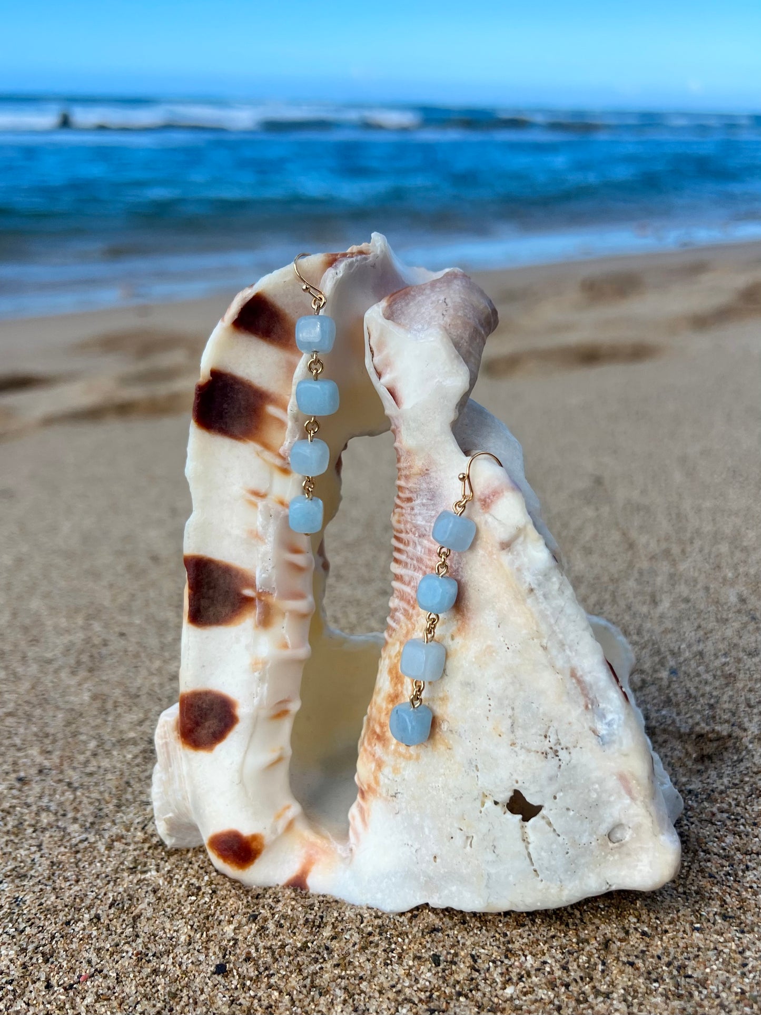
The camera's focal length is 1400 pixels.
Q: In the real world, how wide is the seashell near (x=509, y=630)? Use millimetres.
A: 85 millimeters
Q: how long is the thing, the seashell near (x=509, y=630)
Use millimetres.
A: 133 millimeters
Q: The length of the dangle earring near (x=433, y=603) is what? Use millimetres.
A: 57 millimeters
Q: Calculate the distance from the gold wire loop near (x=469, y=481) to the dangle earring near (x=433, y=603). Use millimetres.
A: 24 millimeters
